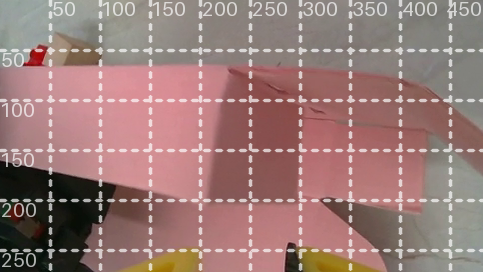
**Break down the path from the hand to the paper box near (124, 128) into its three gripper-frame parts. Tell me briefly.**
You'd move 37mm to the left, 16mm up and 40mm forward.

